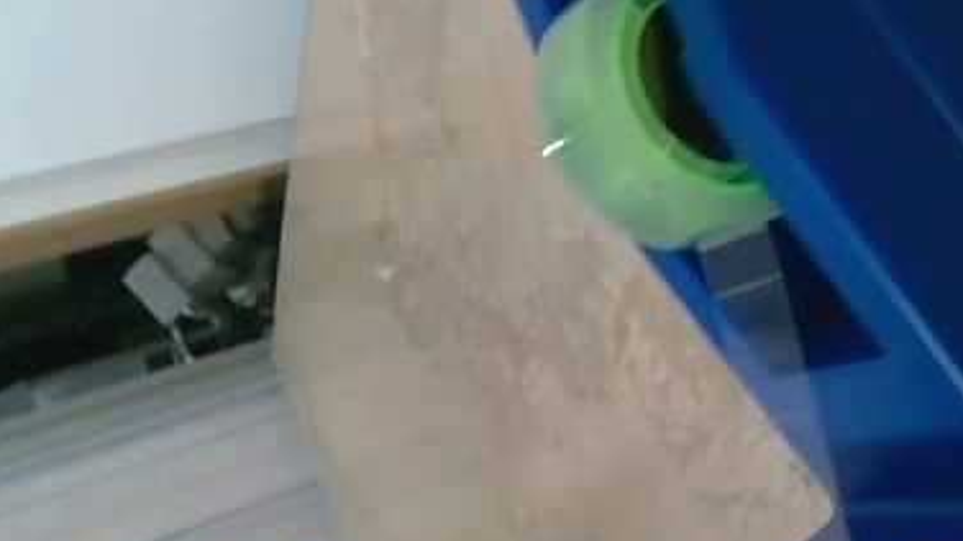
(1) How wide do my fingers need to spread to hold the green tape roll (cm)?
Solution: 2.1 centimeters.
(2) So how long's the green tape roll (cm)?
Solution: 3.8 centimeters.
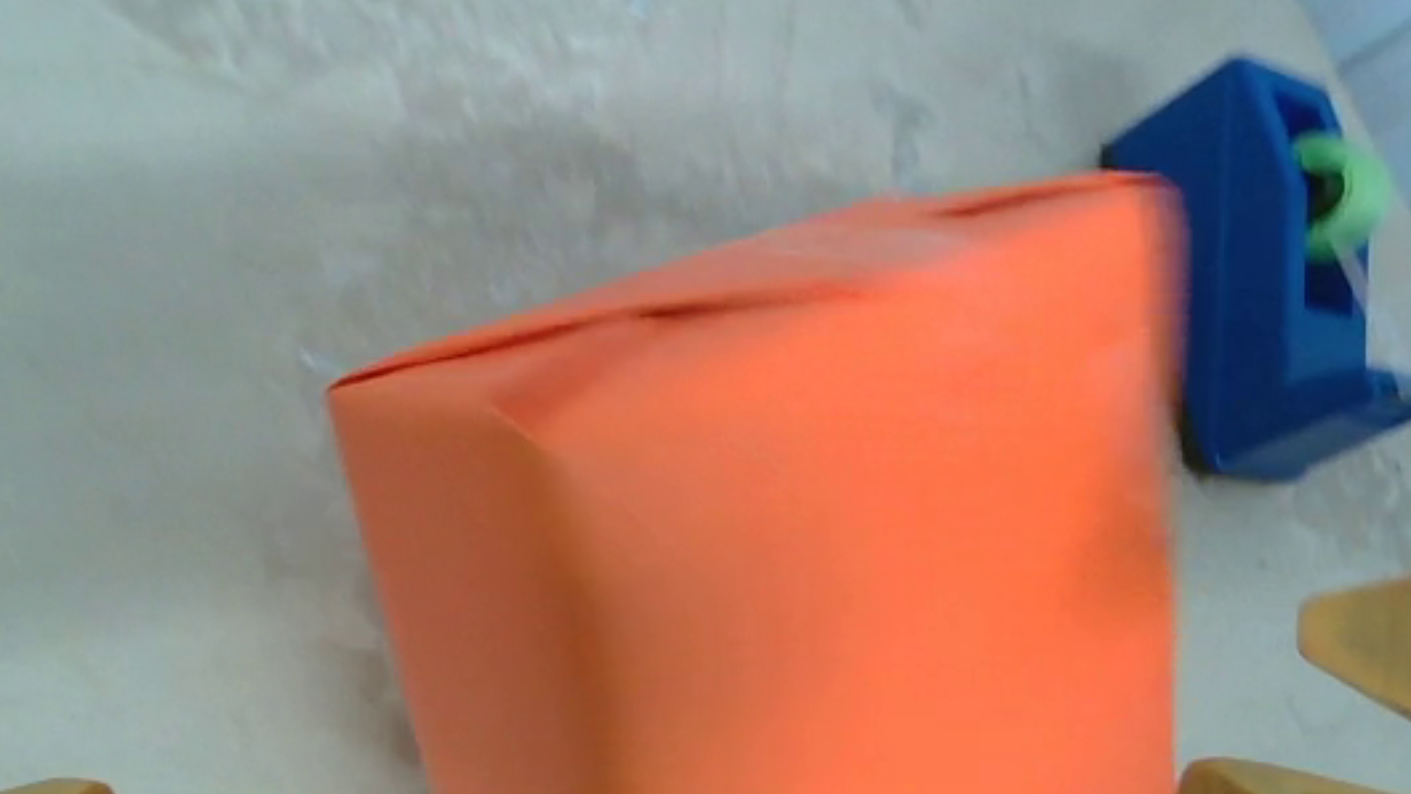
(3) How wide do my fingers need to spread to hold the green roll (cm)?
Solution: 2.7 centimeters.
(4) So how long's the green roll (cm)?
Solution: 4.3 centimeters.
